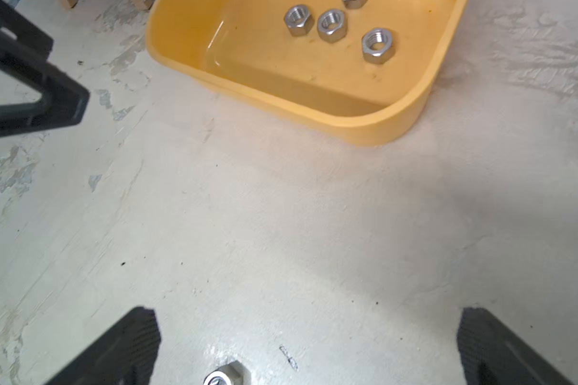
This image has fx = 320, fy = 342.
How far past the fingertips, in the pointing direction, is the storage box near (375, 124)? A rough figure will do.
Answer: 0.11 m
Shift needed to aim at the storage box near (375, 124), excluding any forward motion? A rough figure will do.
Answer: 0.04 m right and 0.02 m up
